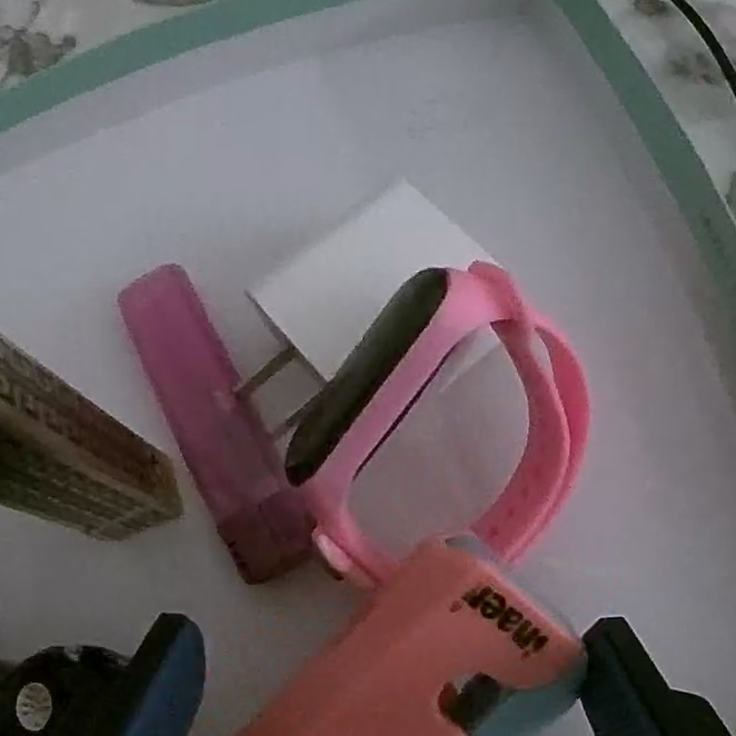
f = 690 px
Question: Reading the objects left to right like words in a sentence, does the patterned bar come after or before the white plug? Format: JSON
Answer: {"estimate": "before"}

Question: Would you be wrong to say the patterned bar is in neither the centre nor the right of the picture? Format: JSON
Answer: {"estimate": "no"}

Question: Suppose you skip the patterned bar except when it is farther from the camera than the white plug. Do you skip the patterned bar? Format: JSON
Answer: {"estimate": "yes"}

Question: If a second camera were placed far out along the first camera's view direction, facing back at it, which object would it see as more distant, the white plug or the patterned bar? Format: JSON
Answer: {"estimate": "the patterned bar"}

